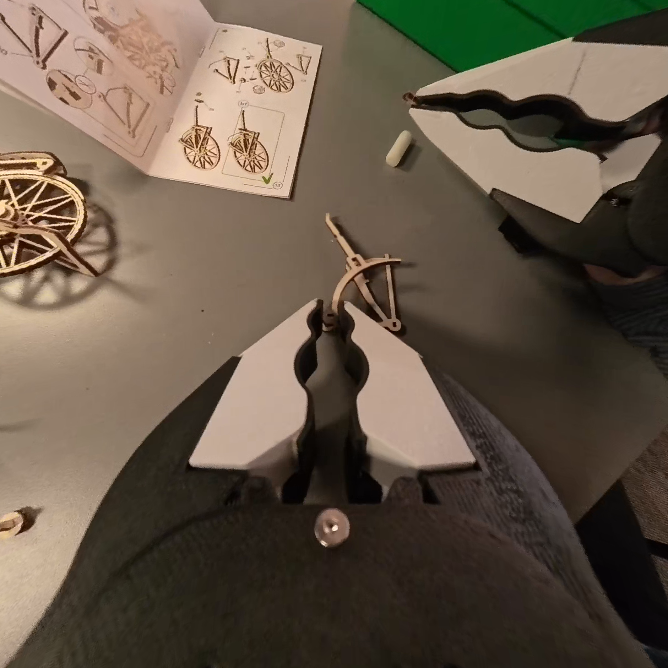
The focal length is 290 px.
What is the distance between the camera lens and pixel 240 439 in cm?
7.0

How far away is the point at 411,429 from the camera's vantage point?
0.07m

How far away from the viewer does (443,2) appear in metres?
0.22

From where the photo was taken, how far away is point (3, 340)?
138 millimetres

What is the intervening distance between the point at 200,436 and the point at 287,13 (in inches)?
13.72

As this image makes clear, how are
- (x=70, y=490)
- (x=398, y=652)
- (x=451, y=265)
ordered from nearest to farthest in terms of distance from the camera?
(x=398, y=652) → (x=70, y=490) → (x=451, y=265)

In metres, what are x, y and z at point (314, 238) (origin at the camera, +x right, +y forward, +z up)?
(-0.012, 0.176, 0.059)

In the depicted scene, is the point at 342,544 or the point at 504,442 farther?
the point at 504,442

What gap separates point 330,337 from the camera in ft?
0.52

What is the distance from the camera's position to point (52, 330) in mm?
142

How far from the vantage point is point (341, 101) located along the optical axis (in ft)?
0.71

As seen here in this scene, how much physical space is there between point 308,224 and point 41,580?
0.20 metres

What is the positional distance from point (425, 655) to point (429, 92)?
0.20 meters

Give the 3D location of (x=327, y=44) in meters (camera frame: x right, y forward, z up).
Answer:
(-0.006, 0.238, 0.242)

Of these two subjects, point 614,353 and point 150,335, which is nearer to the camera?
point 150,335

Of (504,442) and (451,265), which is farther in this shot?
(451,265)

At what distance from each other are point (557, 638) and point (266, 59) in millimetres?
323

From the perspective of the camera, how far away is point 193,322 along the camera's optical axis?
0.15 metres

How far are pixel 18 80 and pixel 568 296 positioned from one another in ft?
1.05

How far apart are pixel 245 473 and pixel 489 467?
5.4cm

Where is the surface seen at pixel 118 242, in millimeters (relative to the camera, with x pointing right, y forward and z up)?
(-121, 161, 51)

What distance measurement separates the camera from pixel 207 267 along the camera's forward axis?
6.38 inches

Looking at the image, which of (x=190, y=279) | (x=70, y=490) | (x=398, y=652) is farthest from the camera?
(x=190, y=279)
